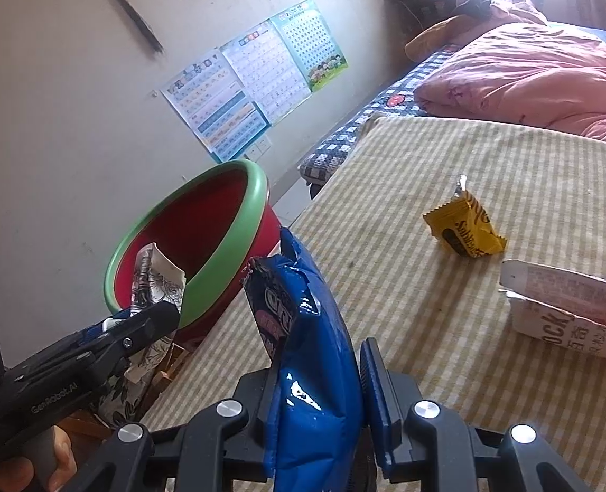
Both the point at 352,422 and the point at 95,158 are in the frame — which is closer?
the point at 352,422

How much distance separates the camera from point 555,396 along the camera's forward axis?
12.8 cm

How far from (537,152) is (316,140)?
1909 mm

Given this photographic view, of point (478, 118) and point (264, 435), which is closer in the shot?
point (264, 435)

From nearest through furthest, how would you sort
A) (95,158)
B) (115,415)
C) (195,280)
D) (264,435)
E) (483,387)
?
(264,435) → (483,387) → (195,280) → (115,415) → (95,158)

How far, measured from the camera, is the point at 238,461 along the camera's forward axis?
0.199 feet

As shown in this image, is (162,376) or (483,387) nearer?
(483,387)

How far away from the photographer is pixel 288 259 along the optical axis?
4.58 inches

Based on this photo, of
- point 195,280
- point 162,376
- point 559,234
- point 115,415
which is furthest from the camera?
point 115,415

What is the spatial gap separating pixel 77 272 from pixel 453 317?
169.2 cm

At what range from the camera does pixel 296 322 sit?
9.7 centimetres

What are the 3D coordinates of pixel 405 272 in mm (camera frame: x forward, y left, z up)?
(237, -77, -20)

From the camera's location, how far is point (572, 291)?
13.5 cm

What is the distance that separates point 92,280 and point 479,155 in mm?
1706

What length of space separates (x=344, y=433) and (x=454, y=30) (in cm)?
179.8

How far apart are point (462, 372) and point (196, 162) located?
1672 millimetres

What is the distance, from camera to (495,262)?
0.670 ft

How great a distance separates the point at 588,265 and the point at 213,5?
74.87 inches

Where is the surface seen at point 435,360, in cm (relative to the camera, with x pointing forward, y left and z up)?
(18.3, -8.2, -7.1)

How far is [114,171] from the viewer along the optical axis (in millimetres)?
1355

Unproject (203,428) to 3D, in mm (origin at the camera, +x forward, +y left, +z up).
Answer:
(66, 25, -43)

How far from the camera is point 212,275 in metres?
0.28

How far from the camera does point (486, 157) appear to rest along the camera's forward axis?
0.27 metres
